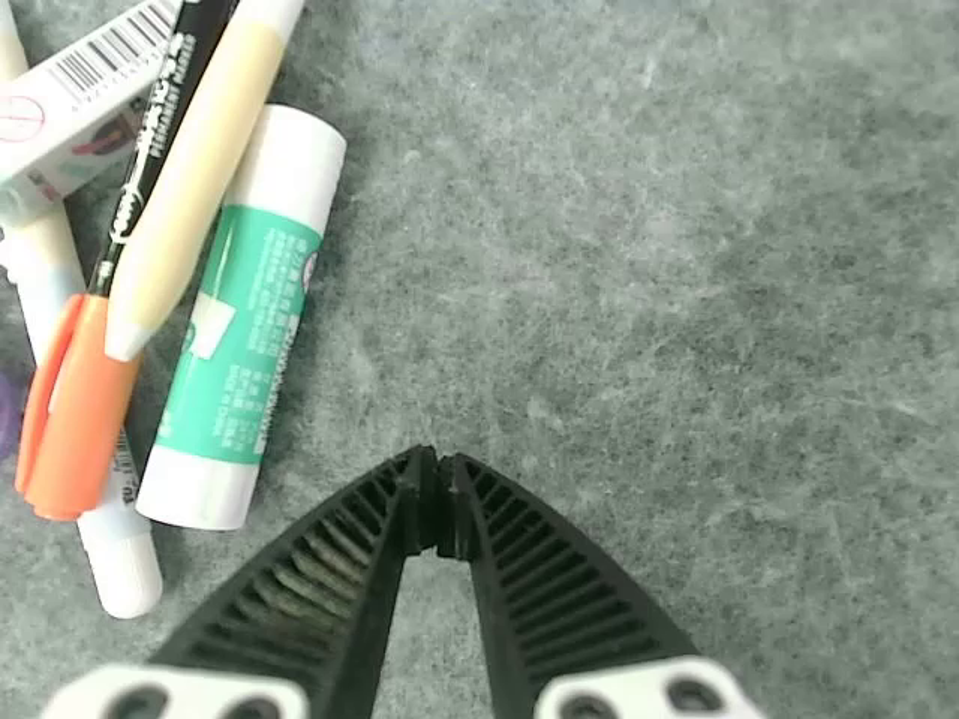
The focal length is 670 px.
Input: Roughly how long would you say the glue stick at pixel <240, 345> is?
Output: 0.080 metres
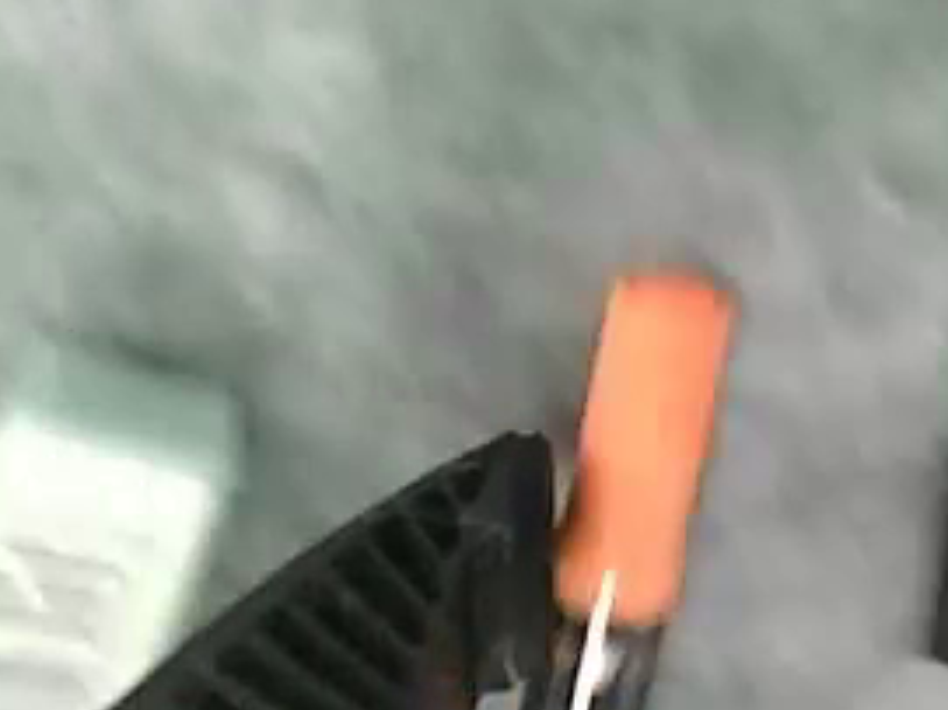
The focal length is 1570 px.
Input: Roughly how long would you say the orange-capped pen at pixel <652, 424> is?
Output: 0.027 metres
